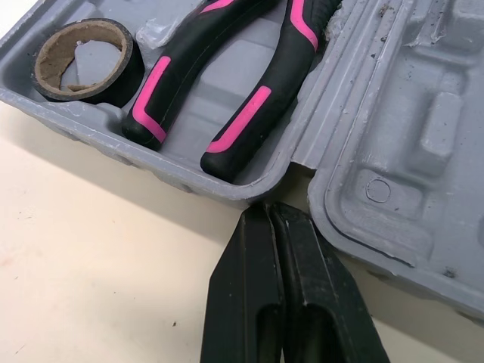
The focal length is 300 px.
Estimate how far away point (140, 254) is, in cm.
10.1
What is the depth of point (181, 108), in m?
0.113
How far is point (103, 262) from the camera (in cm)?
10.1
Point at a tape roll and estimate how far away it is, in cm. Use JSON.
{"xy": [56, 54], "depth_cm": 11.9}
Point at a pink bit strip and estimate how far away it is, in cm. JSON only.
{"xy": [224, 143], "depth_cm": 8.6}
